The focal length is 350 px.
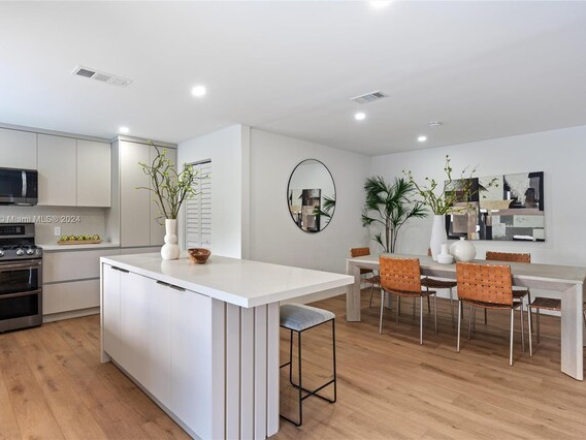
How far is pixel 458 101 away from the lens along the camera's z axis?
354cm

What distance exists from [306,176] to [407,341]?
2679mm

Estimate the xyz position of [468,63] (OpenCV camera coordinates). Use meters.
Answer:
(1.32, -1.17, 2.68)

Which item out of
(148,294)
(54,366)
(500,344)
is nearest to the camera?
(148,294)

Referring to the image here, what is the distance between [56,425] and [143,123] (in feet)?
10.5

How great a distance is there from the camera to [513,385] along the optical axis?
2694 mm

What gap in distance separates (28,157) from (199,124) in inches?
85.6

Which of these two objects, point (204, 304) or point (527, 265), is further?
point (527, 265)

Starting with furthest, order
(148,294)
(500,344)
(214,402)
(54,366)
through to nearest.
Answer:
(500,344), (54,366), (148,294), (214,402)

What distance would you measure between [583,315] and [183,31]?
3865 mm

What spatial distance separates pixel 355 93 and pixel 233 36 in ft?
4.68

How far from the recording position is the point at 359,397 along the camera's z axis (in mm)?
2465

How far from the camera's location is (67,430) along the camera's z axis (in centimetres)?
201

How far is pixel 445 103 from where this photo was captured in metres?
3.60

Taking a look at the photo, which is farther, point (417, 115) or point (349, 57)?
point (417, 115)

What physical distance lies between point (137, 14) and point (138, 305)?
184 cm

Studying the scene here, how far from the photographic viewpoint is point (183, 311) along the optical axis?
1956 mm

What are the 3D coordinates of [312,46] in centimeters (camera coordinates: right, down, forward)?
(13, -117, 237)

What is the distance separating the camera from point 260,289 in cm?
175

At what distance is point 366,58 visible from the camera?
8.41 ft

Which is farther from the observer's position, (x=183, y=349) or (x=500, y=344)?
(x=500, y=344)

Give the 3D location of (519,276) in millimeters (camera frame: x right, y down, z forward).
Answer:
(1976, 492, 3140)

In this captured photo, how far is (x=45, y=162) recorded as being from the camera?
171 inches
